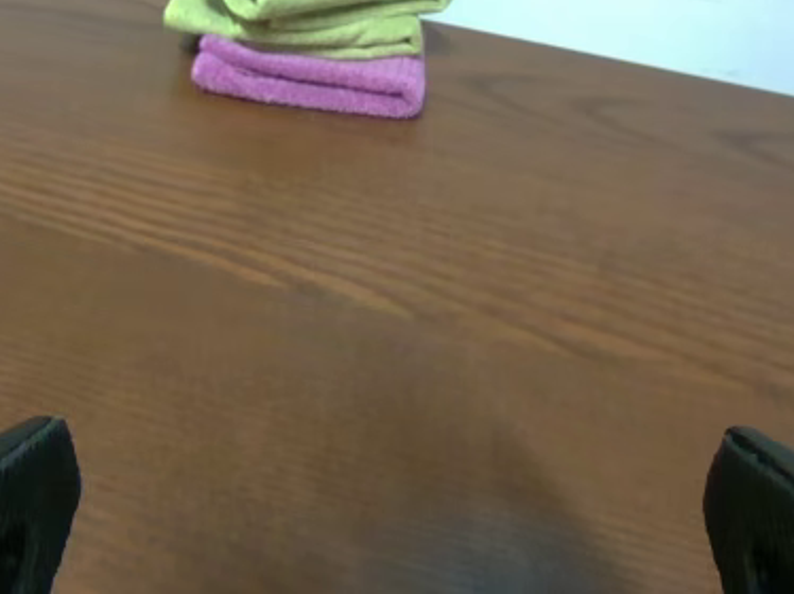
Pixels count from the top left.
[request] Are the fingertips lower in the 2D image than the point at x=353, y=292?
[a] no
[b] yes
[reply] [b] yes
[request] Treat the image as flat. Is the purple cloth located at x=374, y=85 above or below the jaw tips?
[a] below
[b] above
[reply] [b] above
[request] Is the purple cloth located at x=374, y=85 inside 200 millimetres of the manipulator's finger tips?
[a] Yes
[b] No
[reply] [b] No
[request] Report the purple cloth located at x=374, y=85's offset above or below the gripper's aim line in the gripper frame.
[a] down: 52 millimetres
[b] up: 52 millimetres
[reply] [a] down: 52 millimetres
